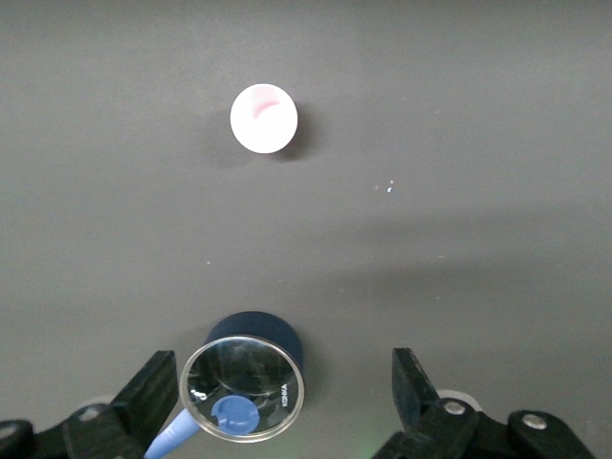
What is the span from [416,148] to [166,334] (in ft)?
1.538

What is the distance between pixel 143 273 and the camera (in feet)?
1.832

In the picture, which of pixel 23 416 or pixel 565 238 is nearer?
pixel 565 238

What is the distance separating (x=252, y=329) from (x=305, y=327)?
9.6 centimetres

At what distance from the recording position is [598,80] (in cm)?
47.8

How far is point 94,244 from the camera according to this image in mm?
548

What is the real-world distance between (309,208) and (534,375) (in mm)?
452

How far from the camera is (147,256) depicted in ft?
1.809

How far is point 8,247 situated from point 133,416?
1.940 feet

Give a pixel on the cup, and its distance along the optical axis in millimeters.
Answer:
[263,120], 481 millimeters

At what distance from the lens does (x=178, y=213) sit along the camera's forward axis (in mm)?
534

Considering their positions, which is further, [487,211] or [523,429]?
[487,211]

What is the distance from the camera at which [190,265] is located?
0.554 meters

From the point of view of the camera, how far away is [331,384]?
0.602m

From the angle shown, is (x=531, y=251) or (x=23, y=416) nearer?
(x=531, y=251)

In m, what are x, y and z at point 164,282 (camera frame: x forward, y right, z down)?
(0.562, -0.219, 0.074)

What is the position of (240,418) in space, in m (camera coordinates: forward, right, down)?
(0.467, -0.087, 0.234)

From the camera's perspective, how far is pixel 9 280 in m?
0.566
